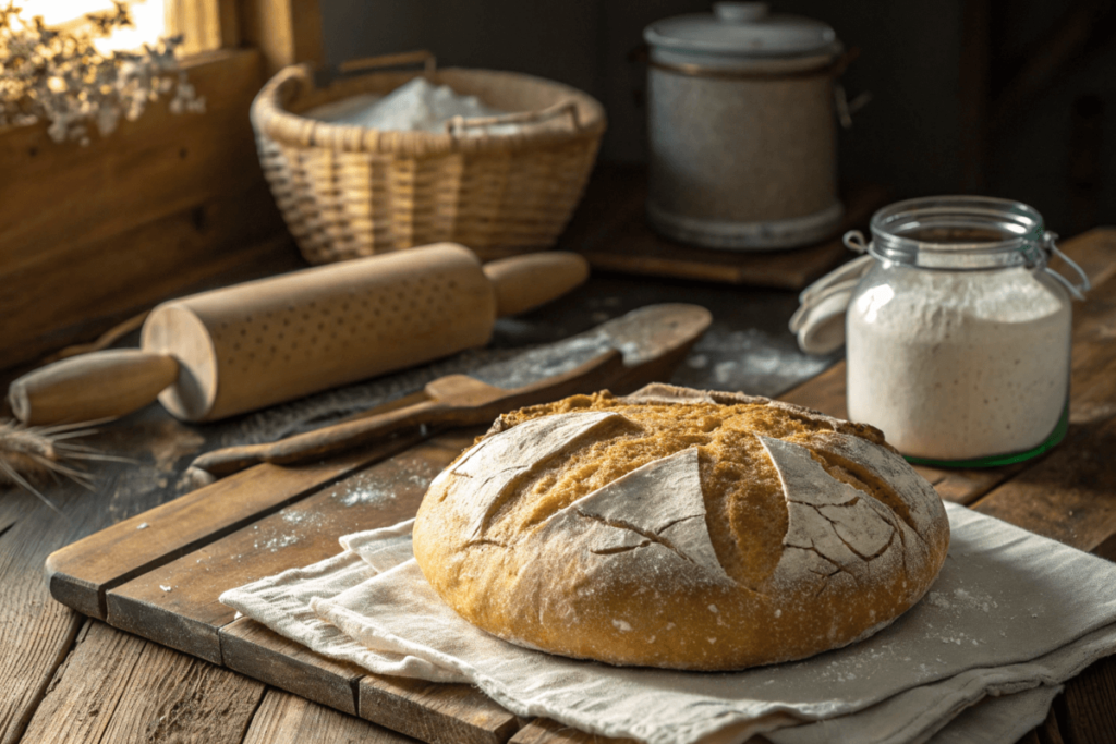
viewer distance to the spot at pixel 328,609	811 mm
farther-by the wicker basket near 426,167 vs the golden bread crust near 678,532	464 mm
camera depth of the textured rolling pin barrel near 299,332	1104 mm
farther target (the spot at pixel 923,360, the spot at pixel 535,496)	the spot at pixel 923,360
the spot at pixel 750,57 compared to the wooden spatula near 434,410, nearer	the wooden spatula near 434,410
